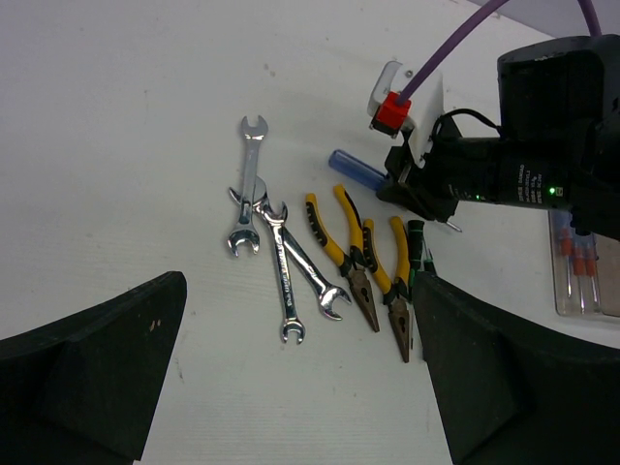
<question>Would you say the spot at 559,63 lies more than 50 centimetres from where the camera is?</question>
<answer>Nope</answer>
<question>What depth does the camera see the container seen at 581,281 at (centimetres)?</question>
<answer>51.8 centimetres</answer>
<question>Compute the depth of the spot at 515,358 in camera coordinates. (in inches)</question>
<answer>2.9 inches</answer>
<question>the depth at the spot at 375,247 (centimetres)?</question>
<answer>42.6 centimetres</answer>
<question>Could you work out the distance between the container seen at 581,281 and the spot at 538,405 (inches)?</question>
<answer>22.1 inches</answer>
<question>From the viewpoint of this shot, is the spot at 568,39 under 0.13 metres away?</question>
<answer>Nope</answer>
